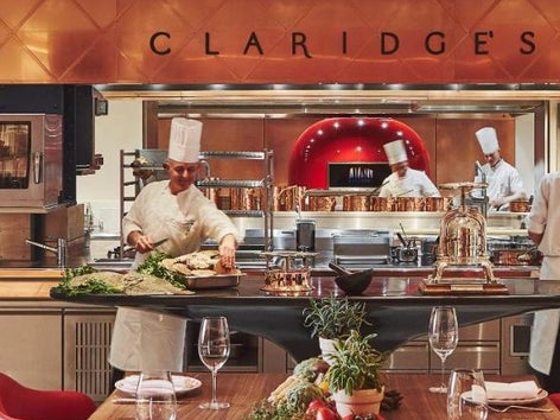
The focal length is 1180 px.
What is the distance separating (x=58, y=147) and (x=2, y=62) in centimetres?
69

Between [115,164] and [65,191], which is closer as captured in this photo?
[65,191]

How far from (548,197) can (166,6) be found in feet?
9.44

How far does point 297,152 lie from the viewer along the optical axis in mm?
11007

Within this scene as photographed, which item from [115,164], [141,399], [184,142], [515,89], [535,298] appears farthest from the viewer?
[115,164]

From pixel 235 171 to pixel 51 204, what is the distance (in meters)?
3.00

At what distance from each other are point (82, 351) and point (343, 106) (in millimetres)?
3440

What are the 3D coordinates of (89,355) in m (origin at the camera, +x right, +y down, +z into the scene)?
(-1.21, 0.93, 7.58)

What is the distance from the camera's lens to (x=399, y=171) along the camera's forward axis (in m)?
9.95

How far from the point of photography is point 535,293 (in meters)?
5.63

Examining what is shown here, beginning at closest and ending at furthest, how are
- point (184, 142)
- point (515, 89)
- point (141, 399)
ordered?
point (141, 399) → point (184, 142) → point (515, 89)

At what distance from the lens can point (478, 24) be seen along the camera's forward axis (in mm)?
7912

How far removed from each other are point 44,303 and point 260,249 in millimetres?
1766

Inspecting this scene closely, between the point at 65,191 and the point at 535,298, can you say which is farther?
the point at 65,191

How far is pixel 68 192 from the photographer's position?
340 inches

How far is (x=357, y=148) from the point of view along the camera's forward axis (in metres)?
11.0

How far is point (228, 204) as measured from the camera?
8.69 meters

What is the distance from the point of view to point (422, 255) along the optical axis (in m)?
8.17

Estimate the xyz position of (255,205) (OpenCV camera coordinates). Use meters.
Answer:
(-0.17, -0.03, 8.56)

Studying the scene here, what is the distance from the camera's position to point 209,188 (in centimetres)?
845

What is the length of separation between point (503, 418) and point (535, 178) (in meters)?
6.62

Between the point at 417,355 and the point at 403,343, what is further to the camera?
the point at 417,355

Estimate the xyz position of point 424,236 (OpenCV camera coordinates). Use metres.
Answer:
(1.05, 0.19, 8.53)
